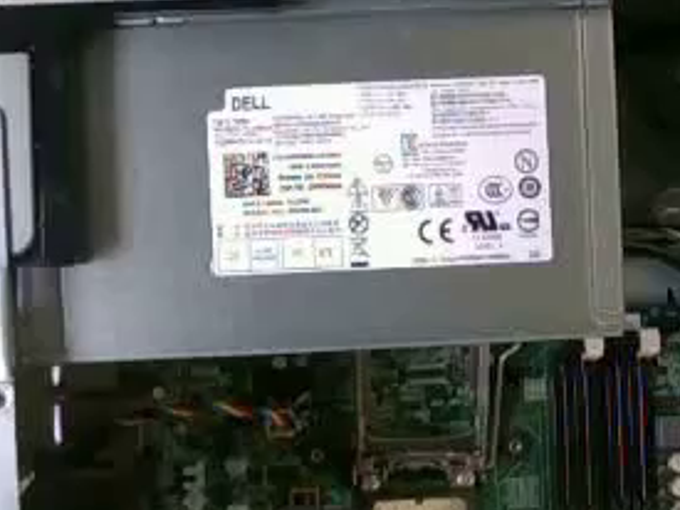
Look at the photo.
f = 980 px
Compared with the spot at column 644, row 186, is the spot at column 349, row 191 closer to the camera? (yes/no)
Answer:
Yes.
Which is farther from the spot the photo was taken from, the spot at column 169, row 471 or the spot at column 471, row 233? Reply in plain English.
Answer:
Depth comparison of the spot at column 169, row 471 and the spot at column 471, row 233: the farther is the spot at column 169, row 471.
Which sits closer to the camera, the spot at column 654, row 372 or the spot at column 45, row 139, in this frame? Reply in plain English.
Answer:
Of the spot at column 45, row 139 and the spot at column 654, row 372, the one nearer the lens is the spot at column 45, row 139.
